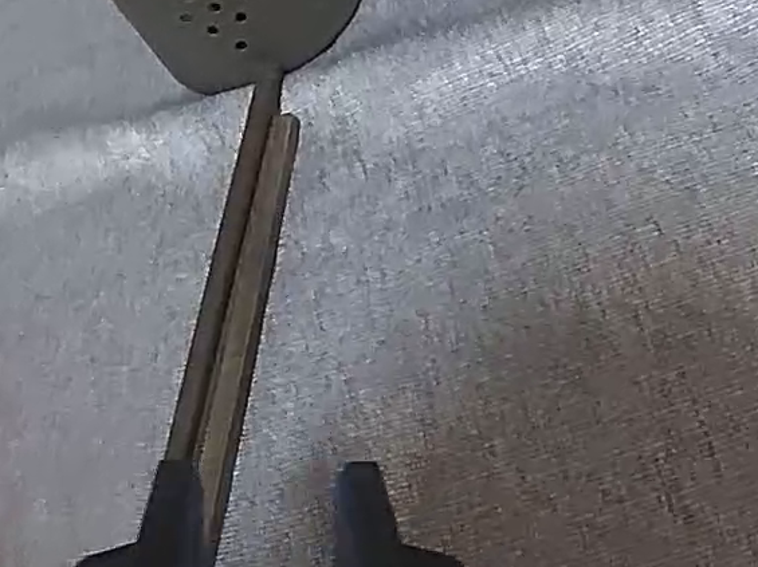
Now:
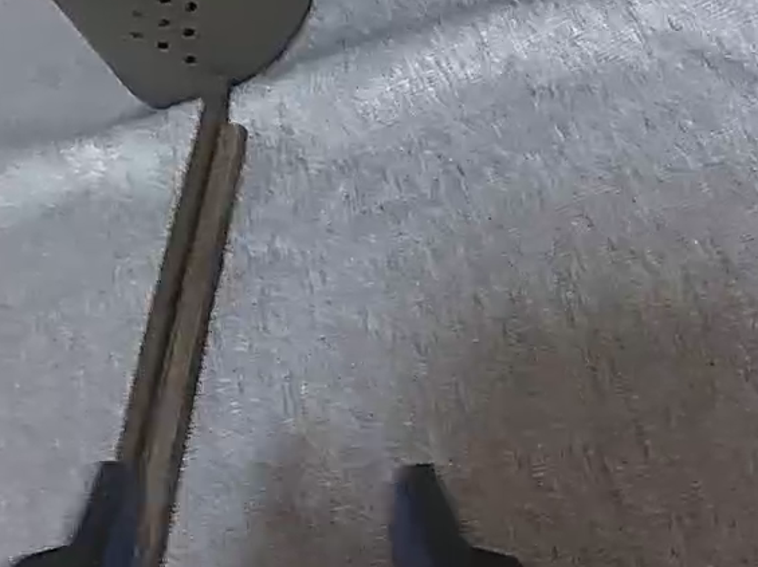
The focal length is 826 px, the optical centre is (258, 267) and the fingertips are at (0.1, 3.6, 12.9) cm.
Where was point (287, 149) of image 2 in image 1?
[342, 141]
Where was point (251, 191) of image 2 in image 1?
[304, 183]
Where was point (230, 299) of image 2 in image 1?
[284, 296]
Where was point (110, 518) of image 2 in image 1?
[176, 519]
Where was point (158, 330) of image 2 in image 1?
[210, 325]
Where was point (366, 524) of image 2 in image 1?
[430, 534]
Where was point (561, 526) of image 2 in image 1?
[629, 540]
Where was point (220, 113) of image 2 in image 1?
[272, 101]
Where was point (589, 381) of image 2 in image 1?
[658, 392]
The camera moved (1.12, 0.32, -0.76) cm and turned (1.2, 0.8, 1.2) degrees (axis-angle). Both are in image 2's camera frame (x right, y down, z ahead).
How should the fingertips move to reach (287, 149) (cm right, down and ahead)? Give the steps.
Same point in image 1: (342, 141)
Lens distortion: small
With the camera's turn undone = (342, 141) rotated by (-1.2, -0.8, -1.2) degrees = (328, 157)
Shift in x = 328 − 287 = 41 px
Pixels from centre = 328 − 258 = 70 px
Depth = (focal length × move right − pixels from centre × move ahead) ÷ shift = (826 × 1.12 − 70 × (-0.76)) ÷ 41 = (925.12 − (-53.2)) ÷ 41 = 978.32 ÷ 41 = 23.9 cm
Right of the camera = (x − centre x) × depth ÷ focal length = (287 − 258) × 23.9 ÷ 826 = 0.8 cm
Down from the camera = (y − centre y) × depth ÷ focal length = (149 − 267) × 23.9 ÷ 826 = -3.4 cm
Offset = (right, down, depth) − fingertips = (0.8, -3.4, 23.9) − (0.1, 3.6, 12.9) = (0.7, -7.0, 11.0) cm
Between the fingers? no
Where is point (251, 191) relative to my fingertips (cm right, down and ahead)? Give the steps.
Same point in image 1: (304, 183)
Lens distortion: small
With the camera's turn undone = (304, 183) rotated by (-1.2, -0.8, -1.2) degrees = (291, 200)
Shift in x = 291 − 251 = 40 px
Pixels from centre = 291 − 258 = 33 px
Depth = (focal length × move right − pixels from centre × move ahead) ÷ shift = (826 × 1.12 − 33 × (-0.76)) ÷ 40 = (925.12 − (-25.08)) ÷ 40 = 950.2 ÷ 40 = 23.8 cm
Right of the camera = (x − centre x) × depth ÷ focal length = (251 − 258) × 23.8 ÷ 826 = -0.2 cm
Down from the camera = (y − centre y) × depth ÷ focal length = (191 − 267) × 23.8 ÷ 826 = -2.2 cm
Offset = (right, down, depth) − fingertips = (-0.2, -2.2, 23.8) − (0.1, 3.6, 12.9) = (-0.3, -5.8, 10.9) cm
Between the fingers? no
